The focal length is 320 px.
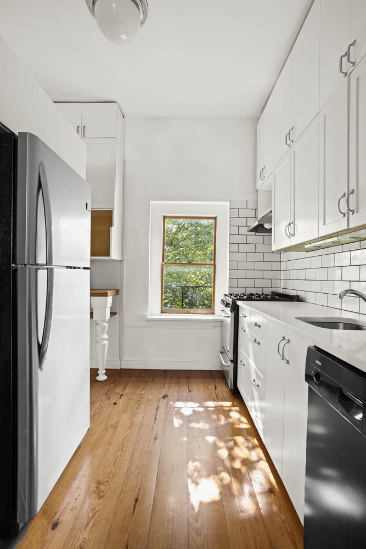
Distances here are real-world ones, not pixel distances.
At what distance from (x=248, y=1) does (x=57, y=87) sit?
6.26 feet

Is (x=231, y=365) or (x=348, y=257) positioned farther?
(x=231, y=365)

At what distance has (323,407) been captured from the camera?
40.9 inches

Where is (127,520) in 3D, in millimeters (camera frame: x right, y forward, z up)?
(-247, 1413, -1088)

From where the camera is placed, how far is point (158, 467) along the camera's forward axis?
5.96 ft

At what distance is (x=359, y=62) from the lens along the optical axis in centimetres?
134

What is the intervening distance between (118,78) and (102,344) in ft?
8.18

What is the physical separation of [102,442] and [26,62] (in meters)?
3.06

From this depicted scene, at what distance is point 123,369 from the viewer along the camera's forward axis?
141 inches

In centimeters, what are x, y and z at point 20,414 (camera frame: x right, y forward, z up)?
(-66, 131, -57)

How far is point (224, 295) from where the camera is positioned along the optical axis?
11.4 feet

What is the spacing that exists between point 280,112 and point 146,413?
262cm

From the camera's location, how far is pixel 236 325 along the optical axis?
114 inches

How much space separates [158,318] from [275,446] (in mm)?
2120

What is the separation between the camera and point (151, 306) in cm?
381

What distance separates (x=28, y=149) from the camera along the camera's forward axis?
4.25 feet

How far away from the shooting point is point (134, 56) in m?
2.55

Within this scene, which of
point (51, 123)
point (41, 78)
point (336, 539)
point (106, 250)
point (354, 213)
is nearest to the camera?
point (336, 539)

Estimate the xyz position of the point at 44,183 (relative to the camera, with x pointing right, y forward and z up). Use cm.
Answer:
(-60, 137, 39)

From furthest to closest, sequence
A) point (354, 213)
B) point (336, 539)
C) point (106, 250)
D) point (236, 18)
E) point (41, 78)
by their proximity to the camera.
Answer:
point (106, 250) → point (41, 78) → point (236, 18) → point (354, 213) → point (336, 539)

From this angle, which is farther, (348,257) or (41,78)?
(41,78)

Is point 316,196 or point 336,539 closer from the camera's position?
point 336,539

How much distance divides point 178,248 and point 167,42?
6.64 ft
